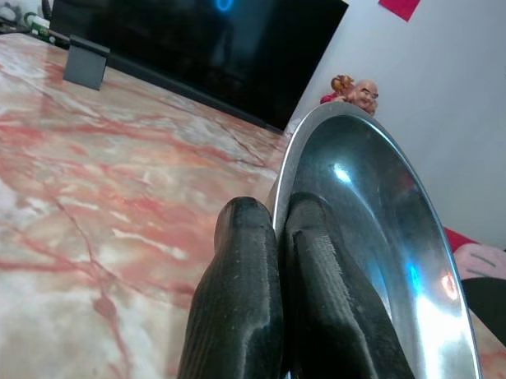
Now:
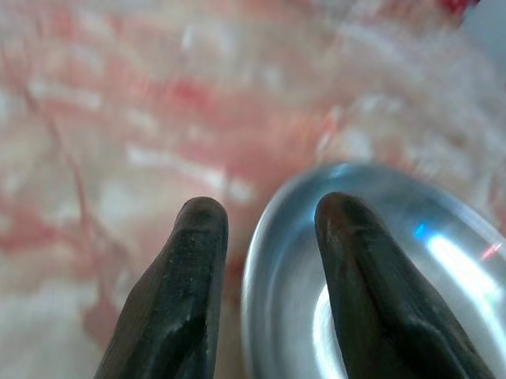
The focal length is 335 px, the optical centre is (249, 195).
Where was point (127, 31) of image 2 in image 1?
[112, 173]
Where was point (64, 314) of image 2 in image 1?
[83, 300]
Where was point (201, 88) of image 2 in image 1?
[157, 203]
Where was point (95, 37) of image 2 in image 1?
[94, 176]
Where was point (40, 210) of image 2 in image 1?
[68, 255]
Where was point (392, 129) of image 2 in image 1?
hidden
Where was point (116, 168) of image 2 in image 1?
[108, 240]
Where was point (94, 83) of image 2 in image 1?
[94, 199]
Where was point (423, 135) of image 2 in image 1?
hidden
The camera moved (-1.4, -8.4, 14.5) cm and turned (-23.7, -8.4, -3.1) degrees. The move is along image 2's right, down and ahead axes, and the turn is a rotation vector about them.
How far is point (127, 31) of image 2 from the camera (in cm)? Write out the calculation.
Same point in image 1: (112, 173)
Lens distortion: small
Corrected for the turn = (112, 173) rotated by (23.7, 8.4, 3.1) degrees = (159, 19)
Shift in x = 159 − 127 = 32 px
Pixels from centre = 159 − 249 = -90 px
Depth = (focal length × move right − pixels from centre × move ahead) / shift = (335 × (-1.4) − (-90) × 14.5) / 32 = (-469 − (-1305)) / 32 = 836 / 32 = 26.1 cm
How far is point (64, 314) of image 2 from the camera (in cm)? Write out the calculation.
Same point in image 1: (83, 300)
Lens distortion: small
Corrected for the turn = (83, 300) rotated by (23.7, 8.4, 3.1) degrees = (144, 149)
Shift in y = 149 − 314 = -165 px
Pixels from centre = 149 − 195 = -46 px
Depth = (focal length × move down − pixels from centre × move ahead) / shift = (335 × (-8.4) − (-46) × 14.5) / (-165) = (-2814 − (-667)) / (-165) = -2147 / (-165) = 13.0 cm
